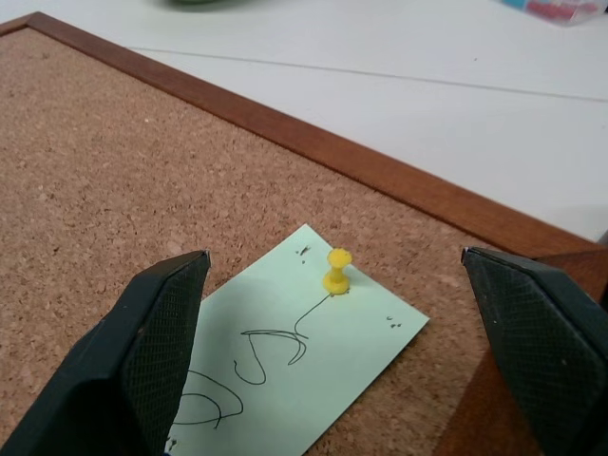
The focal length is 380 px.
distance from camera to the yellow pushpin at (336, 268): 10.6 cm.
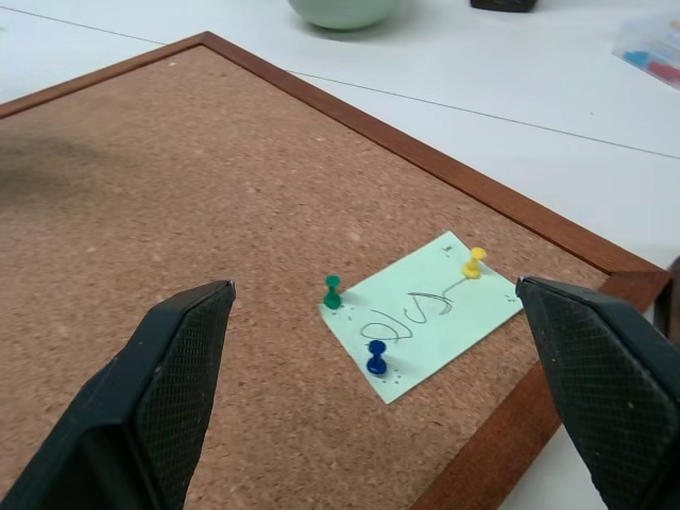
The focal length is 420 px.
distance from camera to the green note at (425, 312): 17.3 cm.
